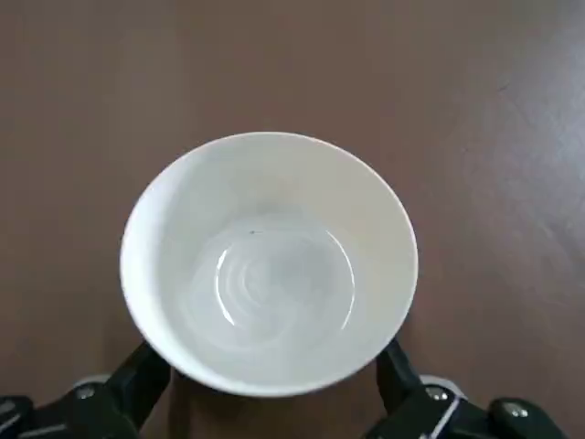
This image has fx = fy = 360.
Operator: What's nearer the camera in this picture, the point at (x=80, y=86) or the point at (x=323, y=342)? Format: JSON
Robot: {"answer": "point at (x=323, y=342)"}
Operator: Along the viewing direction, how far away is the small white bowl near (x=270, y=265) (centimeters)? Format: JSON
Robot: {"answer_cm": 18.8}
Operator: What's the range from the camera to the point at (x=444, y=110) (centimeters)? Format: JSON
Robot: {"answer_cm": 25.5}
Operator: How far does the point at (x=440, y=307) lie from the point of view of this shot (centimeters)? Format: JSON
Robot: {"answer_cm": 18.4}
